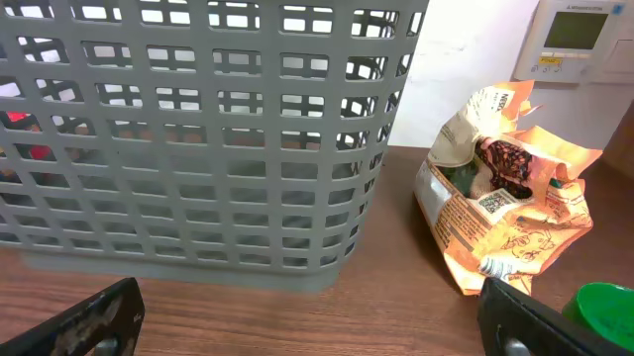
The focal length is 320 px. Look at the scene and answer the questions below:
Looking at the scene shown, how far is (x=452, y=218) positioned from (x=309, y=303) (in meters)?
0.16

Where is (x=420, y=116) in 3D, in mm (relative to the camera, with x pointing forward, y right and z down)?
(604, 200, -114)

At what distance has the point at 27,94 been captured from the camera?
18.5 centimetres

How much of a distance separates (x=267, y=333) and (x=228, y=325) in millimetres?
34

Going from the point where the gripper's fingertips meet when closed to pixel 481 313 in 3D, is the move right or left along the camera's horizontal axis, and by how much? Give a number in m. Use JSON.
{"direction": "right", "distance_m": 0.045}

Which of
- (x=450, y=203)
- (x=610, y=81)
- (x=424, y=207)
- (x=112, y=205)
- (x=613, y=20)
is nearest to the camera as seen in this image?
(x=112, y=205)

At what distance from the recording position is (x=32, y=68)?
176 mm

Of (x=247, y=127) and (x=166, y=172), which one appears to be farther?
(x=166, y=172)

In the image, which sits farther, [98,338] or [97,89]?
[97,89]

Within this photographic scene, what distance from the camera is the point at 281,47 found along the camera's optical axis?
0.17 meters

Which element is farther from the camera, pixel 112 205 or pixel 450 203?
pixel 450 203

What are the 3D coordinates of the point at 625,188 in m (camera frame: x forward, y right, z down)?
(0.522, 0.510, 0.019)

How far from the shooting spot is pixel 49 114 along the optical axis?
19.2 centimetres

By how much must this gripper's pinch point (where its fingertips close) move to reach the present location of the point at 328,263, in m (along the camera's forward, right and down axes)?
(0.185, 0.013, 0.041)

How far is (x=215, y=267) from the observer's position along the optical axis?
0.28 metres

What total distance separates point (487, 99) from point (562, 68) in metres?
0.31

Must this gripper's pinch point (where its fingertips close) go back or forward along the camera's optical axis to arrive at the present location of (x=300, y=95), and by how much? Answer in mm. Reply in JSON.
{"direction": "forward", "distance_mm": 89}

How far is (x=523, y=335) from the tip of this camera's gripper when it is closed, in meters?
0.05

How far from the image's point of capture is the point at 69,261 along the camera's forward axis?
293mm

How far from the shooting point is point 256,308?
28.6 cm

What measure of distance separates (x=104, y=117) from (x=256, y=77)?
98 millimetres

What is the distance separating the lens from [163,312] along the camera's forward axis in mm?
275

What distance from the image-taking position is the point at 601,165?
1.955ft

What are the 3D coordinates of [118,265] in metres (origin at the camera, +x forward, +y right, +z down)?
(0.290, -0.178, 0.081)

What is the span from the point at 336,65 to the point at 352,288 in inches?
8.62

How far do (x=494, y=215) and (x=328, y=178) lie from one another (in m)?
0.17

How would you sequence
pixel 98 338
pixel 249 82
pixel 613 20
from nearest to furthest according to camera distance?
pixel 98 338
pixel 249 82
pixel 613 20
